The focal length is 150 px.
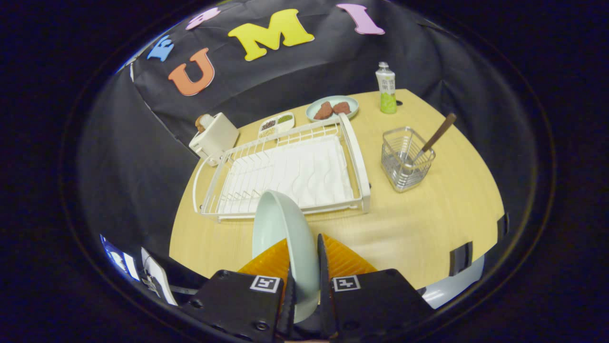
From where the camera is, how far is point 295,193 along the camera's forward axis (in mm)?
346

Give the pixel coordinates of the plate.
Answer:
[281,234]

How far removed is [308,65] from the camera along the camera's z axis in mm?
547

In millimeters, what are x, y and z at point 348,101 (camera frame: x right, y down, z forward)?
(163, -345, 549)

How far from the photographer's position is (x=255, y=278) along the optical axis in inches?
2.44

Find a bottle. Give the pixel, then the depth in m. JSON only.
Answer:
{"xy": [387, 88], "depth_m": 0.349}

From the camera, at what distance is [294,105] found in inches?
29.22

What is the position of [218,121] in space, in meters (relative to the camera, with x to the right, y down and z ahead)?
(-0.379, -0.257, 0.522)

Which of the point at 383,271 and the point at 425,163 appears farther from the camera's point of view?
the point at 425,163

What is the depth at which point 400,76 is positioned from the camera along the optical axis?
542mm

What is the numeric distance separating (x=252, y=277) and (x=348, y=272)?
59 mm

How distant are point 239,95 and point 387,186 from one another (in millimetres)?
813

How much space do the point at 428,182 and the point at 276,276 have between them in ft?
1.137

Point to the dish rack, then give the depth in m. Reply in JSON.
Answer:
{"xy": [285, 174], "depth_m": 0.398}

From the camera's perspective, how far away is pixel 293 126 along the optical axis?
1.820ft

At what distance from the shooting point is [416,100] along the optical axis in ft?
1.487

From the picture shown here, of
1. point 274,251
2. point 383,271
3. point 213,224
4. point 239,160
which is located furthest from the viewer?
point 239,160

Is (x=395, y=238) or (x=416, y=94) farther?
(x=416, y=94)

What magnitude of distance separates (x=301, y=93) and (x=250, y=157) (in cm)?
47.9

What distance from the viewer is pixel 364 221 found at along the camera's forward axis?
27.0 cm
